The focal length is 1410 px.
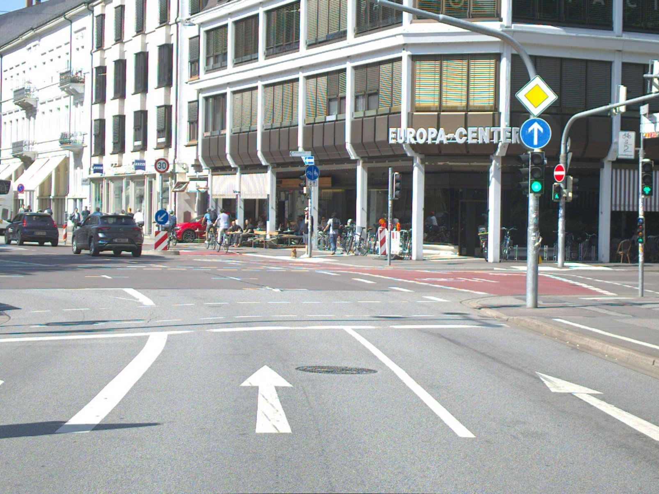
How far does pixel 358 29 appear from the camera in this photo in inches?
2168

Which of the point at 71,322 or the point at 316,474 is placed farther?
the point at 71,322

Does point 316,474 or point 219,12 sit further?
point 219,12

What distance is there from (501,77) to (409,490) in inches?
1656

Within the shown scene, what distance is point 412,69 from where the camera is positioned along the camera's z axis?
51.2 m

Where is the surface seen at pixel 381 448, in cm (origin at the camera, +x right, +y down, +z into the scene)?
(36, 137, 966)

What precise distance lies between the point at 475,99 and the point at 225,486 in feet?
139

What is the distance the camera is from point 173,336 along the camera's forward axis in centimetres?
1969

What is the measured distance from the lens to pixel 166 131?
78454mm

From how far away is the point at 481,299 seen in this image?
101ft

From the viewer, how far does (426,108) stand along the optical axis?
50.3 m

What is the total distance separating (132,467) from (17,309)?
16.9 meters

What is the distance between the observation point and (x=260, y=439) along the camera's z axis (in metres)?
9.99

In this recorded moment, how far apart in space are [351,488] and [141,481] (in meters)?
1.24

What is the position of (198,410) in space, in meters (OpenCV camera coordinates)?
(-1.07, 1.33, 11.53)

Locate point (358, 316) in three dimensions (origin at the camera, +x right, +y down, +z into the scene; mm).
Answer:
(493, 1191, 24210)

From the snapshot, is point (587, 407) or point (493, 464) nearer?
point (493, 464)

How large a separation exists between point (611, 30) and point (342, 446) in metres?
43.2

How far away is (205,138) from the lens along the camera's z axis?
7305 cm

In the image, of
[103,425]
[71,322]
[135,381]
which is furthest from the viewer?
[71,322]

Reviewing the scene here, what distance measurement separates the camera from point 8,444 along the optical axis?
983 centimetres

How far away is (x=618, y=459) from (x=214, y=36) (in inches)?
2451

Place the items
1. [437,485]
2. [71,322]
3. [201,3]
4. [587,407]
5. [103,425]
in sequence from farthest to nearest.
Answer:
1. [201,3]
2. [71,322]
3. [587,407]
4. [103,425]
5. [437,485]
